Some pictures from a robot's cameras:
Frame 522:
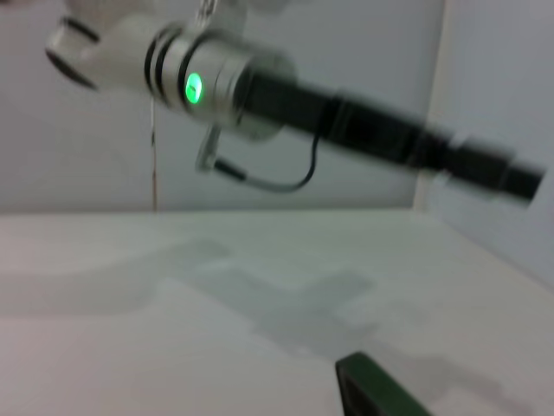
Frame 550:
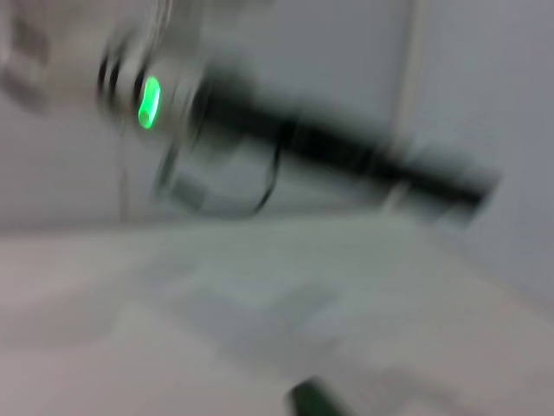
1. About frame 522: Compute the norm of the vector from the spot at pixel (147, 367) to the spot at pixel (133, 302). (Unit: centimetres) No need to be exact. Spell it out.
Nine centimetres.
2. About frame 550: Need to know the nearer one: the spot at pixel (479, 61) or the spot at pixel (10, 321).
The spot at pixel (10, 321).
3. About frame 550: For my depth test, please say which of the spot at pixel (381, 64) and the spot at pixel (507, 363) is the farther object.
The spot at pixel (381, 64).
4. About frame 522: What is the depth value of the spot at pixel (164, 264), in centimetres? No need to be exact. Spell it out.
Fifty-four centimetres.
